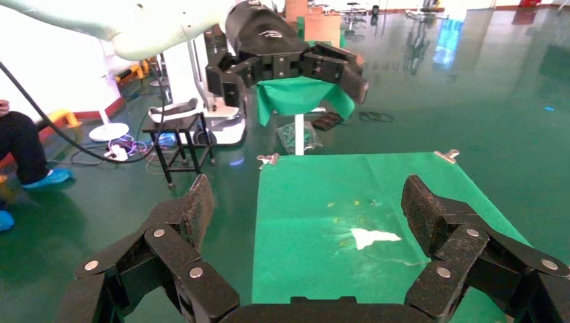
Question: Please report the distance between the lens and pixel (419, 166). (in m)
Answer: around 0.881 m

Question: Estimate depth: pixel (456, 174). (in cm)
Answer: around 84.1 cm

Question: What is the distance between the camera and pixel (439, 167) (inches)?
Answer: around 34.3 in

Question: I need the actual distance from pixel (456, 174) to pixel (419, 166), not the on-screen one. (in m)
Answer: around 0.101 m

